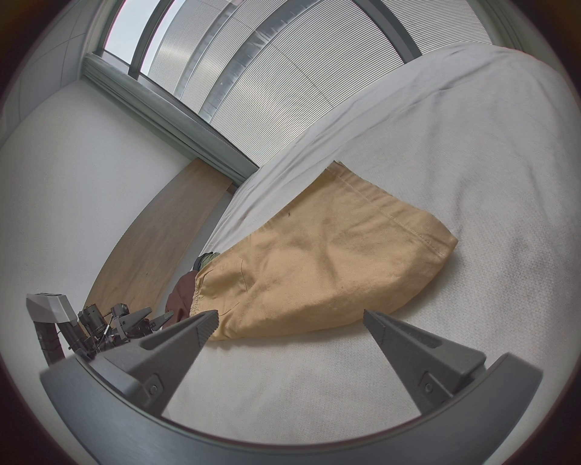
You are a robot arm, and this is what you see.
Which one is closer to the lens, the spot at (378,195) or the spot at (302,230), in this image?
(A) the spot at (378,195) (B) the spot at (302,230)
(A) the spot at (378,195)
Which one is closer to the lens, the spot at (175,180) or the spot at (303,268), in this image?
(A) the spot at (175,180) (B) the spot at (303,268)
(B) the spot at (303,268)
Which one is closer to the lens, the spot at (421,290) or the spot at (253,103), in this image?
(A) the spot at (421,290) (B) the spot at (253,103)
(A) the spot at (421,290)
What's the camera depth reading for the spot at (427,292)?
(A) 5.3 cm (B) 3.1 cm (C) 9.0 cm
(C) 9.0 cm
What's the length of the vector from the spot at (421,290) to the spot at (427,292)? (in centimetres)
0.6 cm.
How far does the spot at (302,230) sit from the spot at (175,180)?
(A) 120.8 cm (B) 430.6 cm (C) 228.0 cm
(A) 120.8 cm
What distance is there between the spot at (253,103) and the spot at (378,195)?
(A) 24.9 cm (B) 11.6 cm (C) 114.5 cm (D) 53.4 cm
(C) 114.5 cm
